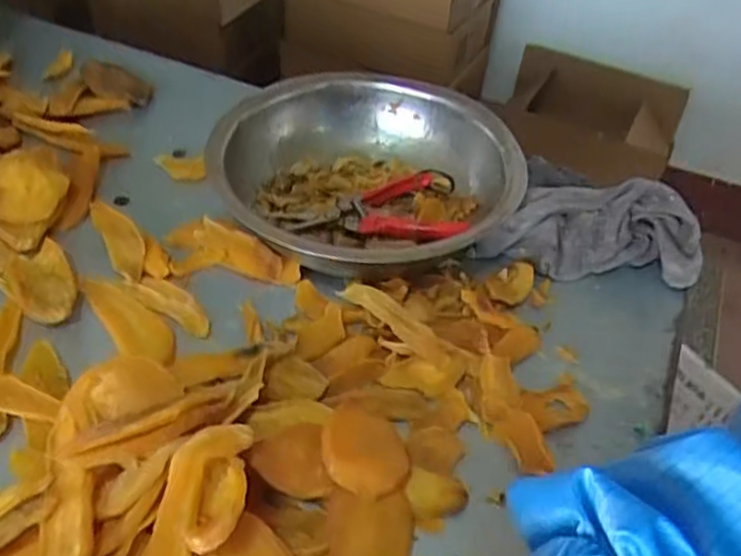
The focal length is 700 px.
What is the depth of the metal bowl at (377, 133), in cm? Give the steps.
Edge pixels: (208, 174), (527, 174)
Real size: about 30.5 cm
Size in pixels = 527 - 208 = 319 px
Distance from the camera = focal length * real size / size in pixels = 700 * 30.5 / 319 = 66.9 cm
